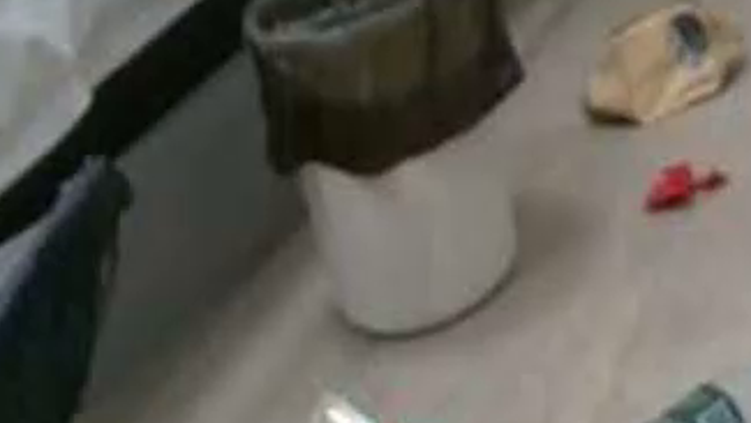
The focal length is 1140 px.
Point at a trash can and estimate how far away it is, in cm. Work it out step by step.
Location: (382, 47)
Edge pixels: (272, 167), (494, 103)
Span in pixels = √((494 − 272)² + (167 − 103)²) = 231 px
Actual span ≈ 22.0 cm
Distance = focal length × actual span / span in pixels = 1140 × 22.0 / 231 = 108.6 cm
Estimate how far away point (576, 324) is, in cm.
108.5
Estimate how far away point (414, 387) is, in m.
1.080
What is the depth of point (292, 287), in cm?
130.1
